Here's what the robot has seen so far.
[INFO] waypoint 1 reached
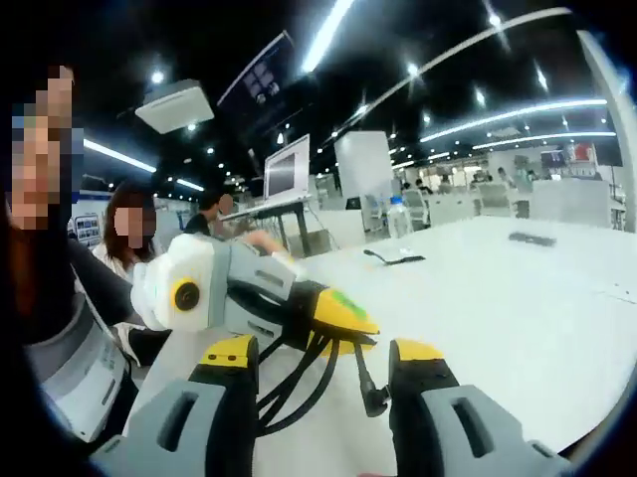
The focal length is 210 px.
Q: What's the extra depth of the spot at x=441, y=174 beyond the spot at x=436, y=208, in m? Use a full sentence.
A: The extra depth of the spot at x=441, y=174 over the spot at x=436, y=208 is 1.78 metres.
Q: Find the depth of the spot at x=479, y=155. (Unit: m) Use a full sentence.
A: Relative to the camera, the spot at x=479, y=155 sits at a depth of 4.10 metres.
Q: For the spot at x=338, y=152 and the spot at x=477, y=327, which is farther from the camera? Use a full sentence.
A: Of the spot at x=338, y=152 and the spot at x=477, y=327, the more remote from the camera is the spot at x=338, y=152.
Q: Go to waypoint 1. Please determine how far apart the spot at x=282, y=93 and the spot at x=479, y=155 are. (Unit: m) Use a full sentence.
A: A string stretched from the spot at x=282, y=93 to the spot at x=479, y=155 would measure 5.55 metres.
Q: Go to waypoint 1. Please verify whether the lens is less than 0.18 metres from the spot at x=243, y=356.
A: yes
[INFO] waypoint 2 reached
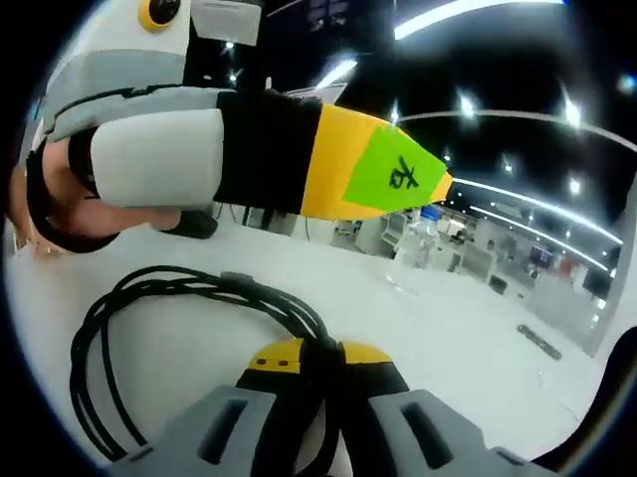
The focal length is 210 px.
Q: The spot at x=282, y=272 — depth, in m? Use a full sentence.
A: In this image, the depth of the spot at x=282, y=272 is roughly 0.24 metres.
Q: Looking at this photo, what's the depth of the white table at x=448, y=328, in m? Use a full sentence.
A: The z-distance from the camera to the white table at x=448, y=328 is 0.24 metres.
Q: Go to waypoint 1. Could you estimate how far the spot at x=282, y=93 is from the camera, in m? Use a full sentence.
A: The distance between the lens and the spot at x=282, y=93 is 0.67 metres.
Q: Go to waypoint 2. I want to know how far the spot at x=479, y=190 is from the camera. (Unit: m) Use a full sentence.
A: The range from the camera to the spot at x=479, y=190 is 4.36 metres.
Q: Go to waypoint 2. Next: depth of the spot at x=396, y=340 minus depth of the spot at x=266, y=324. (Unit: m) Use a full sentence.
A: Along the optical axis, the spot at x=396, y=340 is offset behind the spot at x=266, y=324 by 0.03 metres.
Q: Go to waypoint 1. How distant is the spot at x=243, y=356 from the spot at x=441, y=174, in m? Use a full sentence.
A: A straight line from the spot at x=441, y=174 to the spot at x=243, y=356 would be 5.40 metres long.
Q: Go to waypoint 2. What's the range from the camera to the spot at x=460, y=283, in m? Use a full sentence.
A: Looking through the camera, the spot at x=460, y=283 is about 0.54 metres away.
